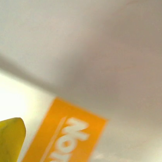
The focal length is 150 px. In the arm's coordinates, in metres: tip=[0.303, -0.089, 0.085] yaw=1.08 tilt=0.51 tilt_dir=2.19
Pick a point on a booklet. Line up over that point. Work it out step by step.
Booklet: at (65, 136)
Where the gripper would land: (86, 102)
Offset right in the image: about -0.022 m
Offset up in the image: about -0.035 m
Image right, in the arm's axes = (cos(yaw), sin(yaw)) = (cos(1.08), sin(1.08)) = (0.471, 0.882)
Image up, in the arm's axes = (-sin(yaw), cos(yaw)) = (-0.882, 0.471)
Move = offset right * image right + offset up * image up = -0.022 * (0.471, 0.882) + (-0.035) * (-0.882, 0.471) = (0.021, -0.036) m
New position = tip + move = (0.303, -0.089) + (0.021, -0.036) = (0.324, -0.125) m
Length of the move = sqrt(0.021^2 + (-0.036)^2) = 0.042 m
Lined up before moving (within 0.02 m)? 0.042 >= 0.02, so no
